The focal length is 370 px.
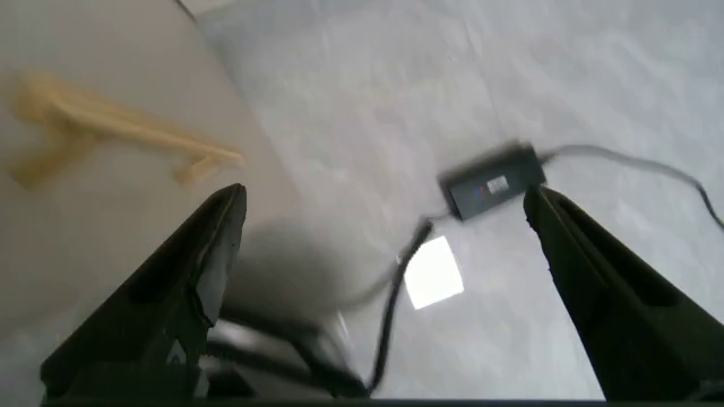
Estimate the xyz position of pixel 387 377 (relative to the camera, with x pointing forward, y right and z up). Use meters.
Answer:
(0.835, 0.061, -0.397)

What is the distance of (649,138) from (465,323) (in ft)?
1.97

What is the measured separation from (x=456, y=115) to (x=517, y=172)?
17.6 cm

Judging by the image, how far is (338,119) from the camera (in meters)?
0.78

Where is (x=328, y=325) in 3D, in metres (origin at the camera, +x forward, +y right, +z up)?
(0.812, -0.069, -0.271)

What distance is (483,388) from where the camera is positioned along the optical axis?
2.820 ft

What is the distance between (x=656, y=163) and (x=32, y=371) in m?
1.43

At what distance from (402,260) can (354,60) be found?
438mm

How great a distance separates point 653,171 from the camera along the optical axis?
2.785 feet

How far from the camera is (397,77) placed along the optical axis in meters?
0.78

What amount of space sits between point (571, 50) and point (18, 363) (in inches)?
52.87

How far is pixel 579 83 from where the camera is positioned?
81.5 centimetres

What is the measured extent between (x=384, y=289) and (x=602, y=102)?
2.111 feet

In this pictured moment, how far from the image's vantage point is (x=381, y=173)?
2.581 feet

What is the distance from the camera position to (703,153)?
0.86 m

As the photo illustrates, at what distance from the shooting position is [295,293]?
2.624ft

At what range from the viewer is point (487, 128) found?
80.2 cm

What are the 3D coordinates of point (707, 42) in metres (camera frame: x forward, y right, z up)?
(0.837, 0.787, 0.361)
